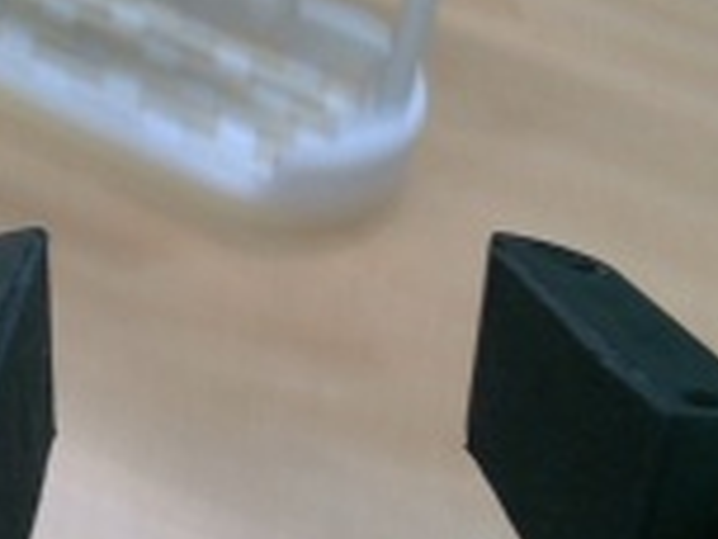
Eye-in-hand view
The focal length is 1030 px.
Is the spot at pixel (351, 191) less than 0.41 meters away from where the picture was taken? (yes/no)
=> yes
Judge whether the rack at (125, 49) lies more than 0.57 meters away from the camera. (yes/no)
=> no
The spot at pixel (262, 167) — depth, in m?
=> The spot at pixel (262, 167) has a depth from the camera of 0.223 meters.
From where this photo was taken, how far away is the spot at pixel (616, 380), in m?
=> The estimated depth of the spot at pixel (616, 380) from the camera is 0.082 meters.
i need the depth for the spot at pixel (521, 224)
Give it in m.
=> The spot at pixel (521, 224) sits 0.258 meters from the camera.
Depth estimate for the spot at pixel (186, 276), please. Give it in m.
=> In camera coordinates, the spot at pixel (186, 276) has a depth of 0.220 meters.
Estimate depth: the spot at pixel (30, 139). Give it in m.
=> From the viewpoint of this photo, the spot at pixel (30, 139) is 0.239 meters away.
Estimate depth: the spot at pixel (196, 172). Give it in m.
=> Relative to the camera, the spot at pixel (196, 172) sits at a depth of 0.225 meters.
